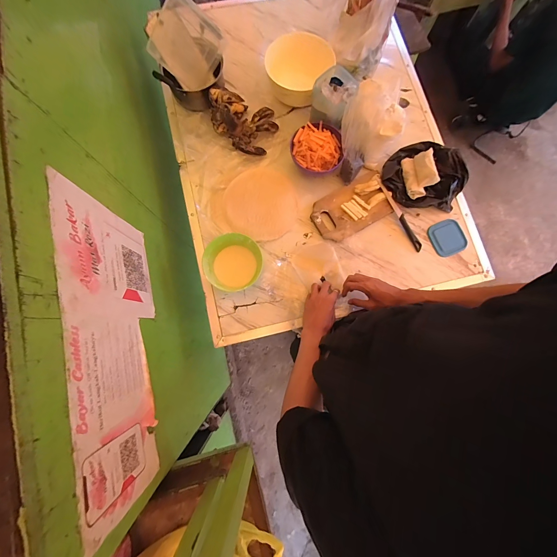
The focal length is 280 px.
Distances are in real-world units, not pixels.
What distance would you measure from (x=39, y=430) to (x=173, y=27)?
37.50 inches

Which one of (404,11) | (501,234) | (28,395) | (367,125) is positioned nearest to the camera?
(28,395)

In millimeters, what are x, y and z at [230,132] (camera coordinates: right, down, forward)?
(-137, -418, 788)

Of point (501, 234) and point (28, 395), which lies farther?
point (501, 234)

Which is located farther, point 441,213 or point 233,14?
point 233,14

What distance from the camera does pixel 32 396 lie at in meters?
0.286

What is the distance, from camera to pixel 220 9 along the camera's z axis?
2.932 ft

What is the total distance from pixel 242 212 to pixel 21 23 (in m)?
0.498

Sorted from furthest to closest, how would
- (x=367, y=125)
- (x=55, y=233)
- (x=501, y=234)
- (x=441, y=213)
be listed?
(x=501, y=234) → (x=441, y=213) → (x=367, y=125) → (x=55, y=233)

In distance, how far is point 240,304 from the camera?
2.462 feet

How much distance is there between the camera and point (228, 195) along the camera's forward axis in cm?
78.8

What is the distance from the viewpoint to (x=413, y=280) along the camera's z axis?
2.512ft

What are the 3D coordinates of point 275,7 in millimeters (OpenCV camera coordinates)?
(-10, -884, 898)

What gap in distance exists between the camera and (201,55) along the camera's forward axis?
78.1cm

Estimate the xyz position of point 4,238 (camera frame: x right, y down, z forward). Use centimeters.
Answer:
(-29.5, -4.3, 29.7)

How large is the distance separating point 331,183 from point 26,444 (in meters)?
0.808

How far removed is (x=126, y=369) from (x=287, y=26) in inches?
44.15

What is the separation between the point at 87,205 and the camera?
0.463 metres

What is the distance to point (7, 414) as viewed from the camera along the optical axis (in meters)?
0.265

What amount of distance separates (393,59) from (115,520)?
1271 millimetres

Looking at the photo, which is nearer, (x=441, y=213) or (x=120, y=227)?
(x=120, y=227)

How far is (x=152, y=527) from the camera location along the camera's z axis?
20.42 inches

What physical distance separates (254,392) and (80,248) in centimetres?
116.5
